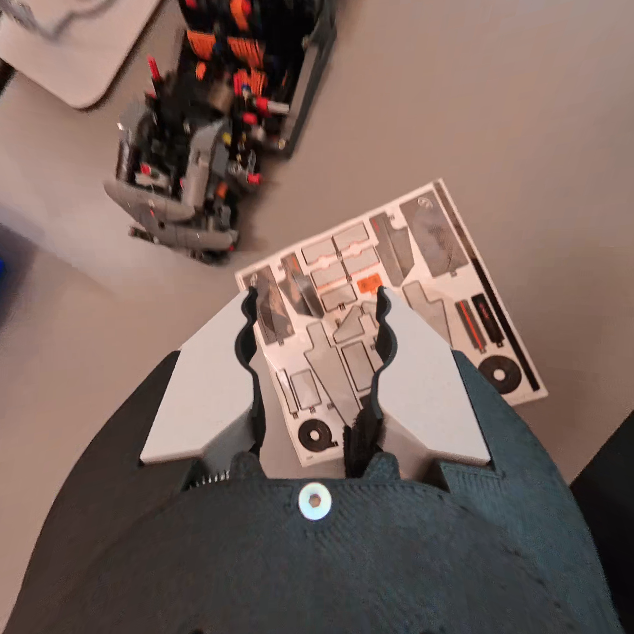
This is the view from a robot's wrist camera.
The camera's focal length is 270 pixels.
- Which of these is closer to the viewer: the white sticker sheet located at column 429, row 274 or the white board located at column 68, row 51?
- The white sticker sheet.
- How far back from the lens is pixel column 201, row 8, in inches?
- 6.6 inches.
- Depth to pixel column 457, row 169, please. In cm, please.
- 17.6 centimeters.
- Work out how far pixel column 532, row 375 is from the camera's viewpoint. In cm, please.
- 16.0 centimeters.
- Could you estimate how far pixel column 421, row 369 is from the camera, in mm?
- 83 millimeters.
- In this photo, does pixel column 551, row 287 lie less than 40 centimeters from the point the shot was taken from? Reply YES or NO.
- YES.
